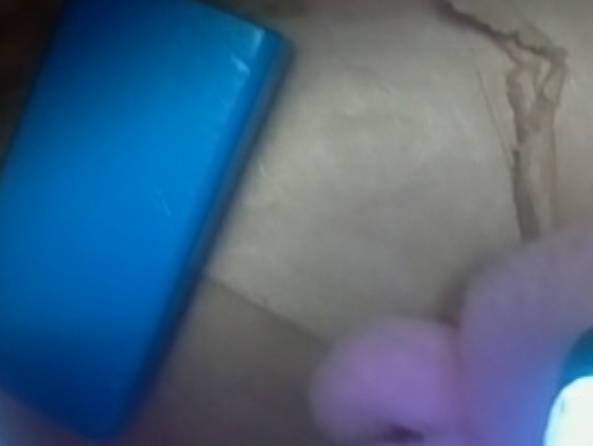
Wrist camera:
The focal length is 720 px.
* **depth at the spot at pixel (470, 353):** 9.4cm
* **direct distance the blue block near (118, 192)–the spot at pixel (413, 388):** 4.9cm
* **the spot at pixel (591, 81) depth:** 10.9cm
